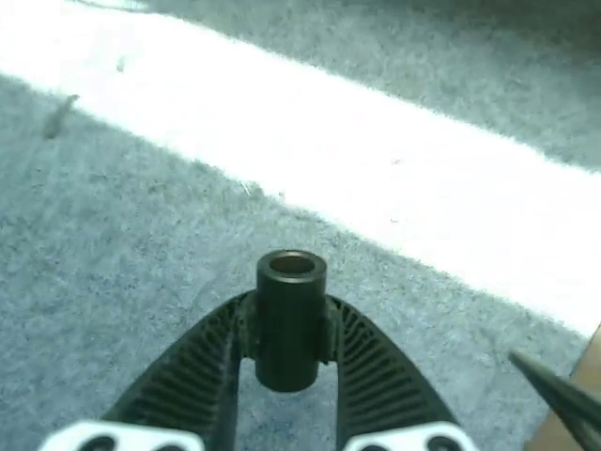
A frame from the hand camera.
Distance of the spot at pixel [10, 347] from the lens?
22.8 centimetres.

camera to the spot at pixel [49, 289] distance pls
22.9 centimetres.

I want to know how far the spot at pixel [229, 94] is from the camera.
23.1 centimetres.

